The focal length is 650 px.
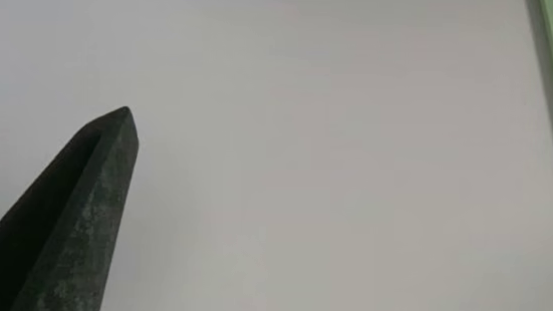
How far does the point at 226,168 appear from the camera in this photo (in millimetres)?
437

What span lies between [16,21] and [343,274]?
0.30m

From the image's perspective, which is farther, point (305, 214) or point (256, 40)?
point (256, 40)

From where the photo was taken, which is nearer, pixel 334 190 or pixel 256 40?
pixel 334 190

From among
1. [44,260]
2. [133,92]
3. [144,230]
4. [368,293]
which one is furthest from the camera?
[133,92]

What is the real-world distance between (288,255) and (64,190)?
321mm

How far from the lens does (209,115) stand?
0.45 metres

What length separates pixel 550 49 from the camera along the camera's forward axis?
0.45 meters

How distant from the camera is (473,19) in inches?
18.16

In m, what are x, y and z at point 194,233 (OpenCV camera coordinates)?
(-0.052, 0.050, 0.423)

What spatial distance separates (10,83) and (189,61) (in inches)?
5.02

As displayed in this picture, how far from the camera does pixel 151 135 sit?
450mm

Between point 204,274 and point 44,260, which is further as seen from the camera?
point 204,274

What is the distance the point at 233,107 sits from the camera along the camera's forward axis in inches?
17.79

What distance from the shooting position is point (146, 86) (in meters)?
0.46

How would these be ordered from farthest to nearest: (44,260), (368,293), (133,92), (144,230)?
(133,92)
(144,230)
(368,293)
(44,260)

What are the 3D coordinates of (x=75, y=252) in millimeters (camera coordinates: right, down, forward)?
(-27, 13, 91)

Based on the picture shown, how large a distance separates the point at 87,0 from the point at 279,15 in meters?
0.14

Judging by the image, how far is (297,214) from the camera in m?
0.42

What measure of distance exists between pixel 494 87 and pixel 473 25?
0.05 m

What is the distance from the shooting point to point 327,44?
0.46m

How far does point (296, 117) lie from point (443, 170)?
105 millimetres

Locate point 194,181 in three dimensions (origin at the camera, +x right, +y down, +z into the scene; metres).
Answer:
(-0.053, 0.017, 0.436)
